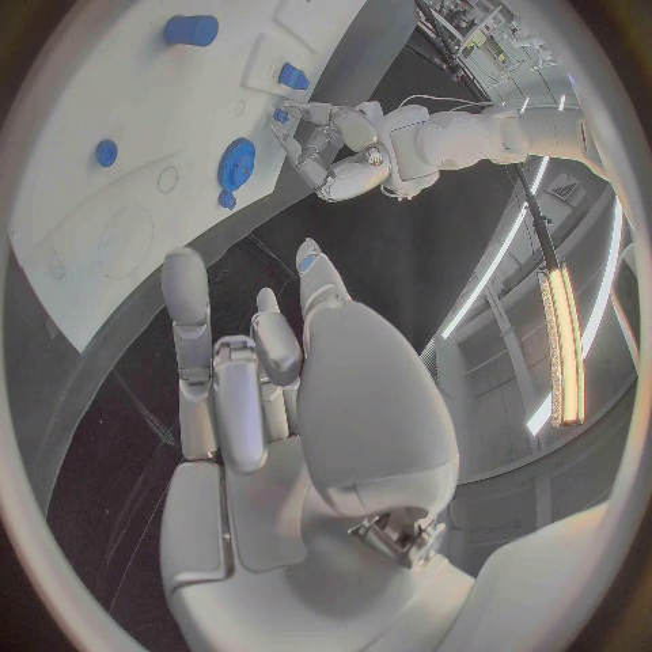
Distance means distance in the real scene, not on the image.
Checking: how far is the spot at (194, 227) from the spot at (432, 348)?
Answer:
2.165 meters
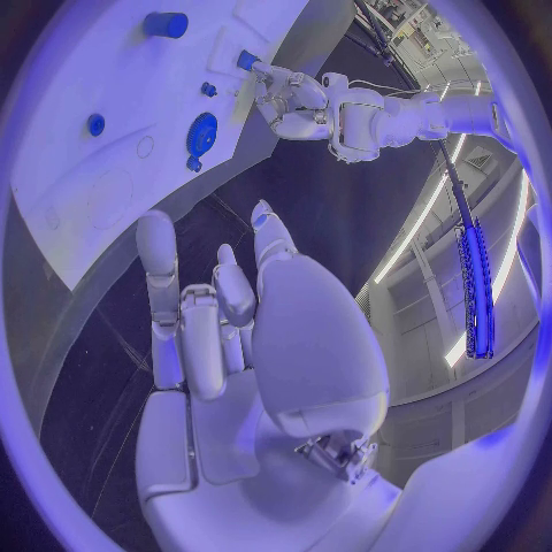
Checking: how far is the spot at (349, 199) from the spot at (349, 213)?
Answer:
0.074 meters
